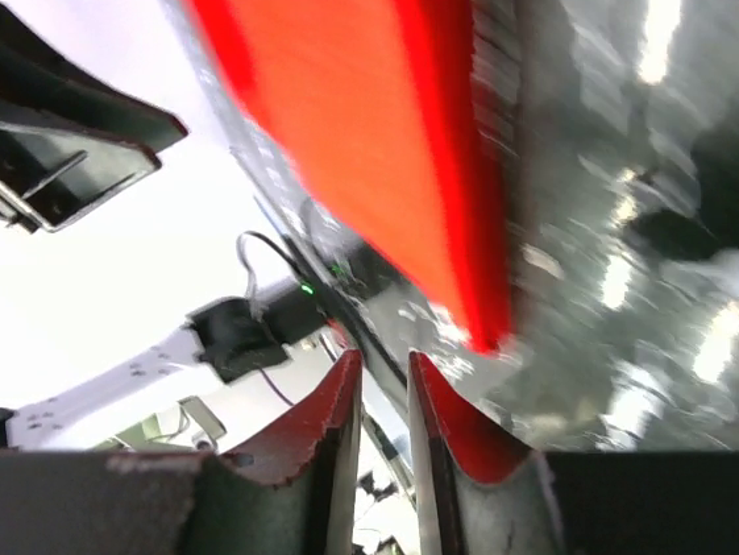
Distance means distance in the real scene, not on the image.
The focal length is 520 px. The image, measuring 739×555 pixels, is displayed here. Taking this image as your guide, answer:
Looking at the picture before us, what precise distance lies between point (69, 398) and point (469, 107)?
0.55 metres

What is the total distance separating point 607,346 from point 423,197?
0.06 meters

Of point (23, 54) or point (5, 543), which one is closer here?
point (5, 543)

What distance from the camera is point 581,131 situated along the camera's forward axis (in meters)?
0.09

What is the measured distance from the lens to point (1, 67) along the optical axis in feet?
0.93

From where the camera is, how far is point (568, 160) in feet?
0.33

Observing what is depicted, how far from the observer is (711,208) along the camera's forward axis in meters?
0.08

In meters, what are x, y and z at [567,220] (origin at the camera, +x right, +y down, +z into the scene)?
(0.043, -0.012, 0.112)

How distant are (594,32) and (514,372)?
5.36 inches

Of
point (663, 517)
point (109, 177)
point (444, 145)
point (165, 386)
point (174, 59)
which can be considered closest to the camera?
point (663, 517)

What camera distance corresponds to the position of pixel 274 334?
0.58 metres

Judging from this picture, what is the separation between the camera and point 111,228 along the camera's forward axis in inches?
30.13

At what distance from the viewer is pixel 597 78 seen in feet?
0.28

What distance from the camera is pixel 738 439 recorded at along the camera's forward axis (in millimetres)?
98

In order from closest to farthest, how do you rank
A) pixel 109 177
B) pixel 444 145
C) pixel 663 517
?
1. pixel 663 517
2. pixel 444 145
3. pixel 109 177

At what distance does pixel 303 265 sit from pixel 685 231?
54.9cm

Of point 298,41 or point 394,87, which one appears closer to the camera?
point 394,87

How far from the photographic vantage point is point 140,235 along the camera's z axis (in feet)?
2.61

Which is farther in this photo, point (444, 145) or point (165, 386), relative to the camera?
point (165, 386)

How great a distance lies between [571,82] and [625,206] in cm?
2.5

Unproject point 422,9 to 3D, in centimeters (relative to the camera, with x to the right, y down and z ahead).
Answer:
(1.0, -4.9, 9.6)

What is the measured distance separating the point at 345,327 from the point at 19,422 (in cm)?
34.0

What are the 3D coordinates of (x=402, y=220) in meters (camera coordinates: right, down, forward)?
(0.011, -0.019, 0.173)
